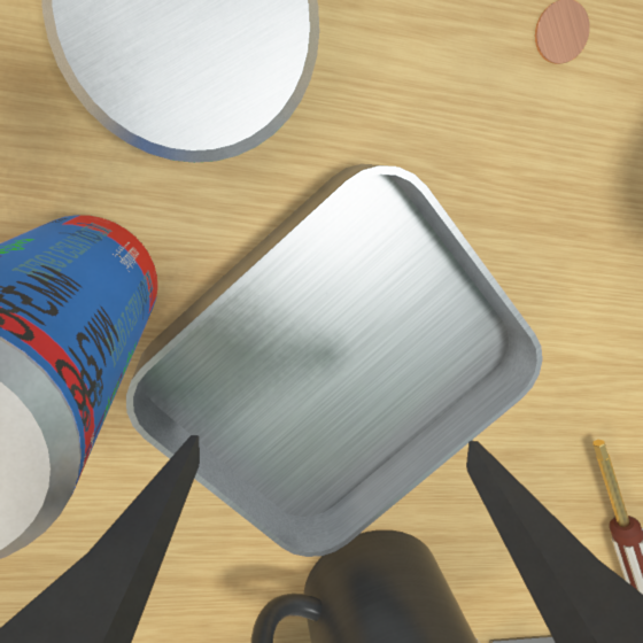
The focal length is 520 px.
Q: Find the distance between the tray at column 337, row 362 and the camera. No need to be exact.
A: 24 centimetres.
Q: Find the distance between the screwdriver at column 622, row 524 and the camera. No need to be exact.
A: 30 centimetres.
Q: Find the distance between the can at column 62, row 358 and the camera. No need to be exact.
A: 10 centimetres.
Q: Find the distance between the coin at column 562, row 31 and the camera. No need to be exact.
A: 21 centimetres.
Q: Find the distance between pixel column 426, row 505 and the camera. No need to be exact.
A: 28 centimetres.
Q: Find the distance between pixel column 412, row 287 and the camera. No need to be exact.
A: 24 centimetres.
